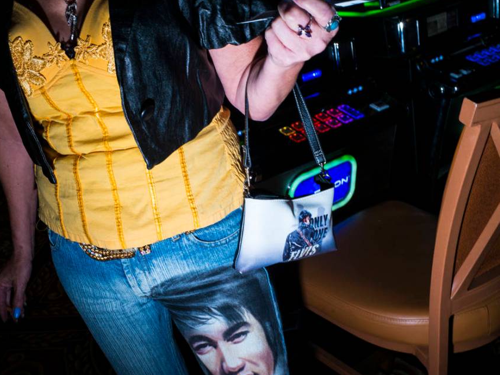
Judging by the image, how wide do you think the white handbag is?
Answer: 0.18 m
What is the true length of the white handbag, not its size in pixels?
Answer: 0.36 m
